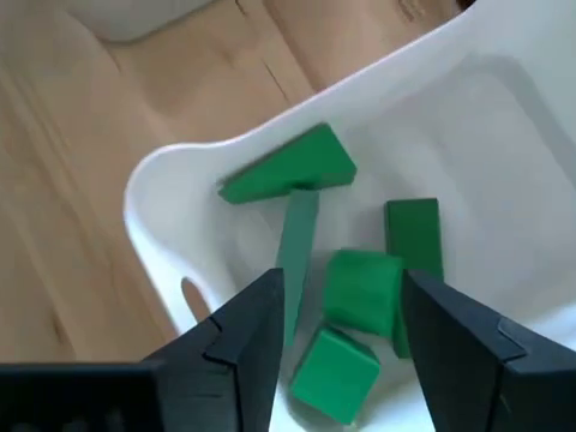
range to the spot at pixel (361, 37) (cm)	21.4
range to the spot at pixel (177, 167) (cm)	14.6
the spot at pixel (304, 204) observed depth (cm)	18.4
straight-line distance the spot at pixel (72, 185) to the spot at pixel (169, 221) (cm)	9.3
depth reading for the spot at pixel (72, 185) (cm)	21.6
